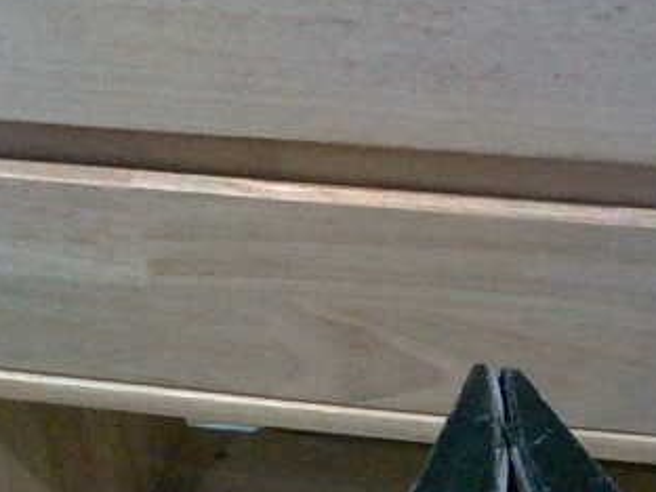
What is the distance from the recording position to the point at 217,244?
41.9 cm

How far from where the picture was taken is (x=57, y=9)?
36.7 centimetres

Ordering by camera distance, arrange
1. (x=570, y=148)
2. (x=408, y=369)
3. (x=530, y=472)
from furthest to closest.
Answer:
(x=408, y=369)
(x=570, y=148)
(x=530, y=472)

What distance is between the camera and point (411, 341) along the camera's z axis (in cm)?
42.9

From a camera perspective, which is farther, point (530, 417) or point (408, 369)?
point (408, 369)

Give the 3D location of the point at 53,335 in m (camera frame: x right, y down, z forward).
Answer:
(-0.149, 0.049, 0.478)

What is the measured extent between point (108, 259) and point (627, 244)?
256 millimetres

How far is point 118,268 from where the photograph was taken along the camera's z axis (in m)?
0.44

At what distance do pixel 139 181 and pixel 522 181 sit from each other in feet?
0.59

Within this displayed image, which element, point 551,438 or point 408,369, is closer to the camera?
point 551,438

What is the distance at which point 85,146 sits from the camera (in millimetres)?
416

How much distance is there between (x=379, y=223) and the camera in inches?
15.47

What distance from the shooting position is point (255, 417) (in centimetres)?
47.9

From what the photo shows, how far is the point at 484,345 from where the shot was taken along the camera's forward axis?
16.57 inches

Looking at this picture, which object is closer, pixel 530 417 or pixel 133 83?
pixel 530 417

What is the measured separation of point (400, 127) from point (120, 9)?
12.8 centimetres

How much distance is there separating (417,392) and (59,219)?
7.96 inches

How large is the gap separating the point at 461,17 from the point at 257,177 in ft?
0.43

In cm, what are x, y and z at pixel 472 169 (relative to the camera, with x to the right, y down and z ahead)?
(6.6, -3.5, 38.1)

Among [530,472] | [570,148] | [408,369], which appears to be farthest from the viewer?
[408,369]

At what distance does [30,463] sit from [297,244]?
0.34 m

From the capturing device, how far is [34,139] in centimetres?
42.0

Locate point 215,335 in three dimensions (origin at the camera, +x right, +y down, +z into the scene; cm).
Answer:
(-5.8, 4.7, 45.4)
